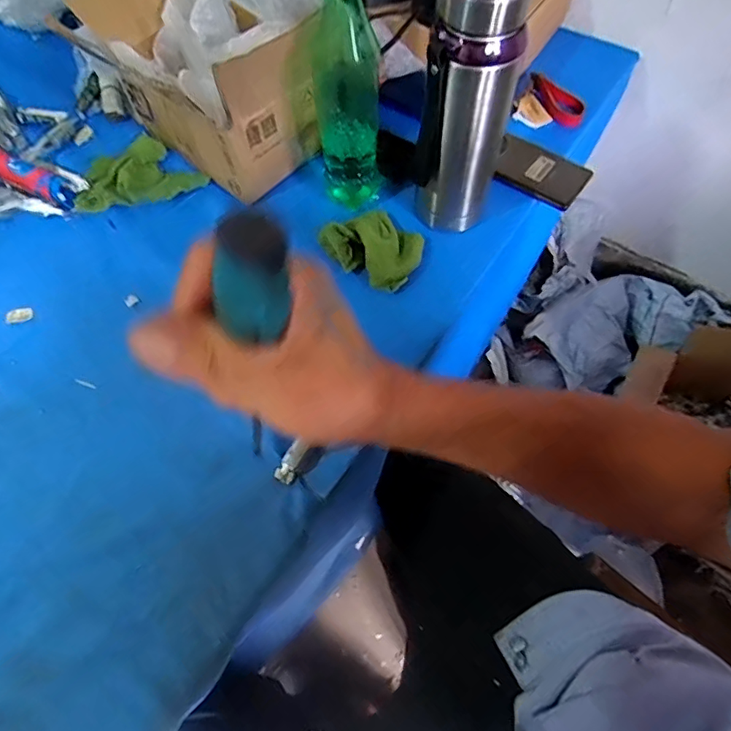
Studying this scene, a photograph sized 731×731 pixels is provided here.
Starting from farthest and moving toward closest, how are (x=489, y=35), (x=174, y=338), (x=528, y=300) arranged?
(x=528, y=300), (x=489, y=35), (x=174, y=338)

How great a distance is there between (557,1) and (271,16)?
421 mm

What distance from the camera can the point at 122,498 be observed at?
422mm

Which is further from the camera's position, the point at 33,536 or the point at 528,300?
the point at 528,300

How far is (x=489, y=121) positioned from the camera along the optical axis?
1.496 feet

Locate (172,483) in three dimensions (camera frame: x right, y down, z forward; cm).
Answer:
(-16.3, 9.9, 42.6)

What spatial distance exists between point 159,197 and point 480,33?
379 millimetres

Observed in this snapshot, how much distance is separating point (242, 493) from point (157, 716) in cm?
16.0

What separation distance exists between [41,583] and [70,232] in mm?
369

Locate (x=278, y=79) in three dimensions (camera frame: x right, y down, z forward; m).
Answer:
(-0.085, -0.278, 0.491)

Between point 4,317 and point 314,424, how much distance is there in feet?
1.503

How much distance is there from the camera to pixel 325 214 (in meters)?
0.570

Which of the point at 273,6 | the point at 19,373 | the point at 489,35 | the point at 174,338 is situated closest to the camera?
the point at 174,338

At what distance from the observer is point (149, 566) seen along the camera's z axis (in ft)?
1.310

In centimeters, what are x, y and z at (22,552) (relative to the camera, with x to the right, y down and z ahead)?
(-27.5, 15.0, 40.5)

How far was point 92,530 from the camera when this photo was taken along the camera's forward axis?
0.410m

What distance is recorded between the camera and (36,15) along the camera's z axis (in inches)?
27.78

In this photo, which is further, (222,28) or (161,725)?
(222,28)

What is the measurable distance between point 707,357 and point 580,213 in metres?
0.347

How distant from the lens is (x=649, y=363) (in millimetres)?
929

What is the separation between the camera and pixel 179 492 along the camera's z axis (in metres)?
0.422

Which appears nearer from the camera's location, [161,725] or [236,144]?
[161,725]

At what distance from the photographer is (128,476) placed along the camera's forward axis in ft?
1.410
